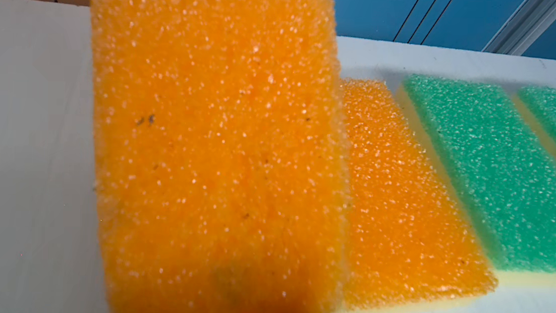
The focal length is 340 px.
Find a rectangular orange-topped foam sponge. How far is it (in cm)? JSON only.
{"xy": [219, 137], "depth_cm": 8.8}
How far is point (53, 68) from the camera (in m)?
0.194
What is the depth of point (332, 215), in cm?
8.7
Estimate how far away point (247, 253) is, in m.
0.084
